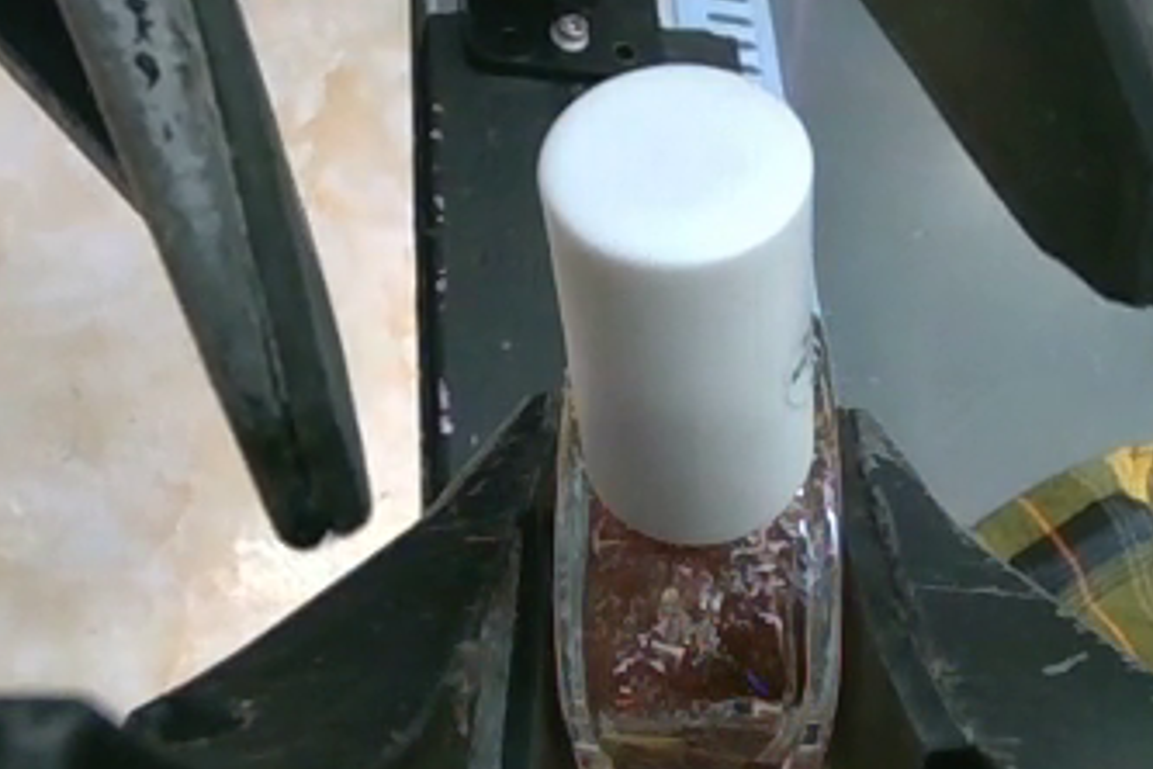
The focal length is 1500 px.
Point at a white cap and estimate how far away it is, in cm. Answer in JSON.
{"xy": [676, 157], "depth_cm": 8.3}
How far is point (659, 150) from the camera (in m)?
0.083
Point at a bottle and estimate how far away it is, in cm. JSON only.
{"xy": [697, 549], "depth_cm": 10.5}
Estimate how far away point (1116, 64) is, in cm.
8.0
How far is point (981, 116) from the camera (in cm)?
9.7
